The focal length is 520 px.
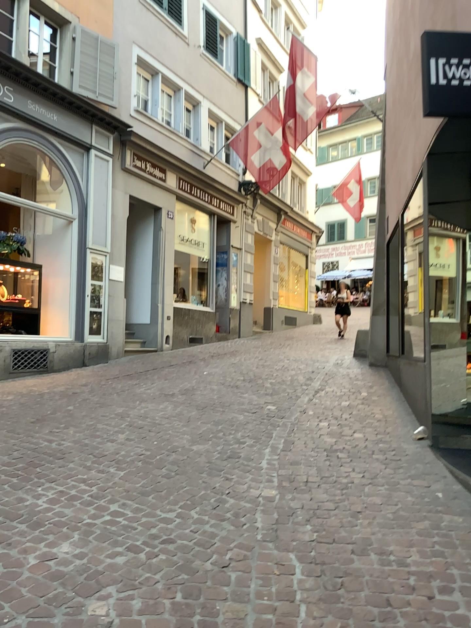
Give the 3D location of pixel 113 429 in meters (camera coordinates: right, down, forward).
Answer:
(-1.07, 1.08, 4.61)

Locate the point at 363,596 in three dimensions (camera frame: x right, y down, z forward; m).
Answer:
(0.56, 1.25, 2.26)

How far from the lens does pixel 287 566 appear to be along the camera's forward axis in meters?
2.48

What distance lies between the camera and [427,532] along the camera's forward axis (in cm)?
281

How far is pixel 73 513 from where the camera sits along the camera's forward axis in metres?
2.86

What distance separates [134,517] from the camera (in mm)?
2854

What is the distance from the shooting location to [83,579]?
224cm

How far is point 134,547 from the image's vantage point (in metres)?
2.54

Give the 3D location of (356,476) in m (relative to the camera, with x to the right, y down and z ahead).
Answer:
(0.84, 1.17, 3.63)

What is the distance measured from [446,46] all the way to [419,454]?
9.48ft

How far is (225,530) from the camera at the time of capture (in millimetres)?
2818

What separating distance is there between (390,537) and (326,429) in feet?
6.86

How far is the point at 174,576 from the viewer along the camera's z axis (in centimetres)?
233

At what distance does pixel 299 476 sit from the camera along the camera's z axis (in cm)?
366
